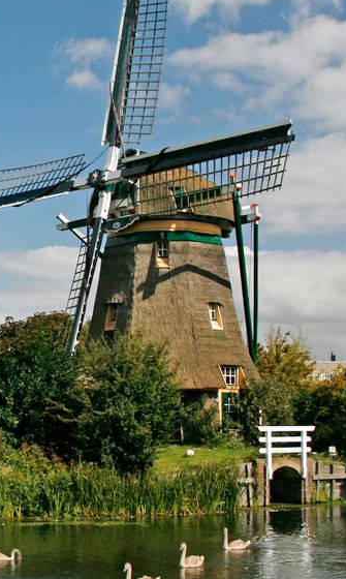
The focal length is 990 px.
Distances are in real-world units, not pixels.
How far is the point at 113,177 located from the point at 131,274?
348 centimetres

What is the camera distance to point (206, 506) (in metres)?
25.9

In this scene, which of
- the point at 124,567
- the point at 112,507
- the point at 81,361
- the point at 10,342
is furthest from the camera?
the point at 10,342

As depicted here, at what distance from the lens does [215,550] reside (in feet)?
66.0

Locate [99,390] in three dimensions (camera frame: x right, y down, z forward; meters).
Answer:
(-2.11, 2.90, 28.62)

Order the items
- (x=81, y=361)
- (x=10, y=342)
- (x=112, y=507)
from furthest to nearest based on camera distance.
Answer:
(x=10, y=342)
(x=81, y=361)
(x=112, y=507)

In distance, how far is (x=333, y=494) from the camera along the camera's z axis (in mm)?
29827

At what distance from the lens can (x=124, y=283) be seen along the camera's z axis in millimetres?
35377

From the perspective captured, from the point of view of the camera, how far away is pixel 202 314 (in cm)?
3488

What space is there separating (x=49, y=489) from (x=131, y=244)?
41.1 ft

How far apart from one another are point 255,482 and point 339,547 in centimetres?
731

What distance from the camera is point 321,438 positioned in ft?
110

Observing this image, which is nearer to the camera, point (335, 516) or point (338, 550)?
point (338, 550)

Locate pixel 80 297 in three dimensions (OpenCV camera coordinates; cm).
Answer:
(-322, 27, 3435)

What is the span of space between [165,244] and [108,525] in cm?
1372

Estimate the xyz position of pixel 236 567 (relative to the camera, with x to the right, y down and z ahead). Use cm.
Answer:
(116, 513, 1852)

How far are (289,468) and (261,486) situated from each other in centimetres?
190

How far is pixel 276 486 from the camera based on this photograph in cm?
3036

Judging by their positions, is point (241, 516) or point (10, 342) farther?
point (10, 342)

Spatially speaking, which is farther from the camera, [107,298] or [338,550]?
[107,298]

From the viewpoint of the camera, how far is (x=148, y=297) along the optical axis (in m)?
34.9

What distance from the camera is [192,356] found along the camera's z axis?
3418 cm

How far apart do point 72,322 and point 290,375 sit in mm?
12038
